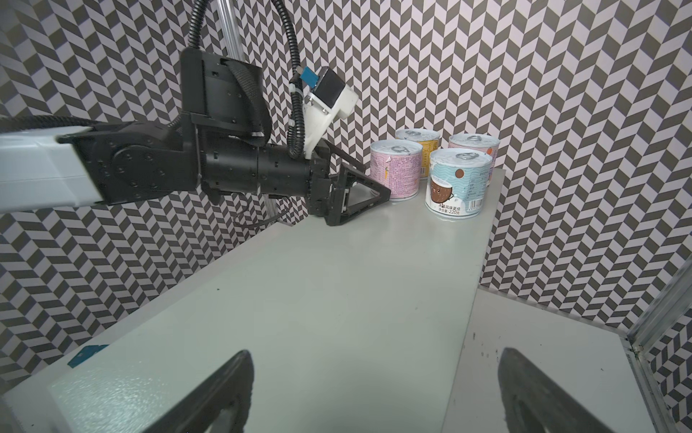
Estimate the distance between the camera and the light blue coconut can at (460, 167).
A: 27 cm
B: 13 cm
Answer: A
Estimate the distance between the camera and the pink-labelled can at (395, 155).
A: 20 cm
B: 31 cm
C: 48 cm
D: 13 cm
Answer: B
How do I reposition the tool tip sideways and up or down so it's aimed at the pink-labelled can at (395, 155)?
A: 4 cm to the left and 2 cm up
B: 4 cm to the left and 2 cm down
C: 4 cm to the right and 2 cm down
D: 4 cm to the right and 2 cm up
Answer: D
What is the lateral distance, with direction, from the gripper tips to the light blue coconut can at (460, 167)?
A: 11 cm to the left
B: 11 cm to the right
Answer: B
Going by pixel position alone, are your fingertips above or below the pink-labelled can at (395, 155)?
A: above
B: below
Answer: B
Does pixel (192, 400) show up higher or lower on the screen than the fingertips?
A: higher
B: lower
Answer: B
